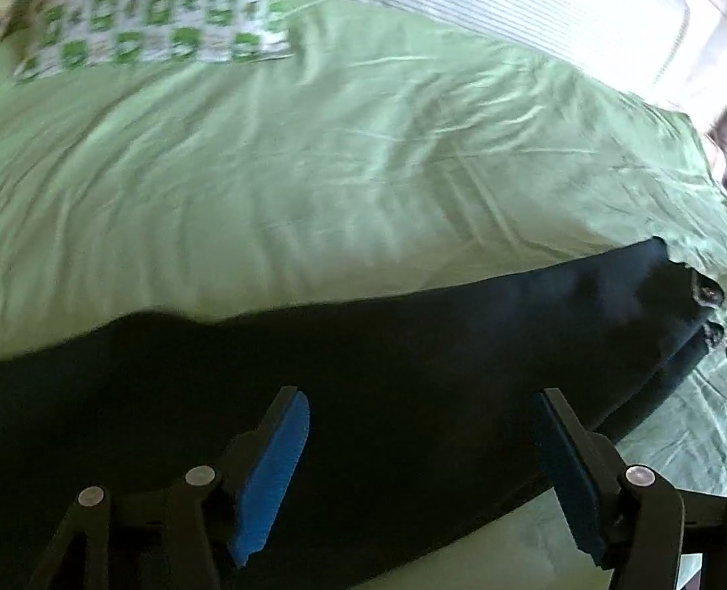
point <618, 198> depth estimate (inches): 15.8
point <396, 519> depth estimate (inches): 7.0
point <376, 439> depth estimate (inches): 7.9
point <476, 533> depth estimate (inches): 7.5
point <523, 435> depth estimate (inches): 8.4
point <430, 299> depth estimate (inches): 10.0
